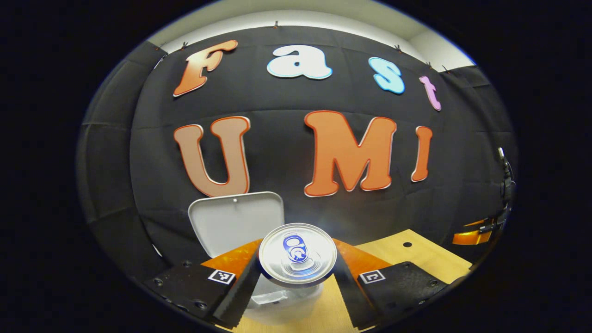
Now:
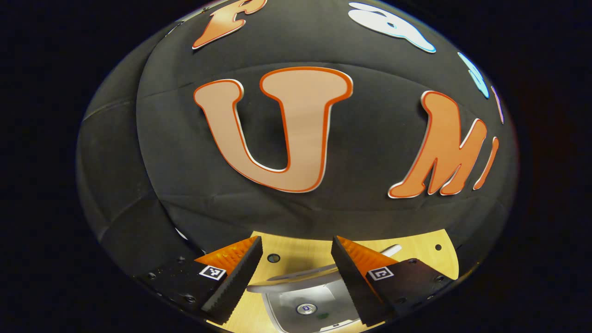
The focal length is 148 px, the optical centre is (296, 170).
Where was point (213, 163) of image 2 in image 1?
[182, 182]
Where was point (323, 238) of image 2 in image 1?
hidden
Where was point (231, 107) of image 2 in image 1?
[196, 143]
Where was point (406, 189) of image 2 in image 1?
[320, 188]
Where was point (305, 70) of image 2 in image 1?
[230, 119]
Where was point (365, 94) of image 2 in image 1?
[266, 128]
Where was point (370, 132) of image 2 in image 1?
[273, 150]
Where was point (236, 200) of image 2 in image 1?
hidden
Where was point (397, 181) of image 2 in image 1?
[308, 182]
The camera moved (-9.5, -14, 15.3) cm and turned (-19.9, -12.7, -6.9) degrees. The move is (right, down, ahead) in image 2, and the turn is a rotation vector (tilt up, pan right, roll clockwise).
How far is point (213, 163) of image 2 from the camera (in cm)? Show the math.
Match in image 1: (182, 182)
Lens distortion: too large to triangulate
Depth ≈ 35.6 cm
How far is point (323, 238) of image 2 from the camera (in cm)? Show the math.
Match in image 1: hidden, so can't triangulate
Depth ≈ 57.2 cm
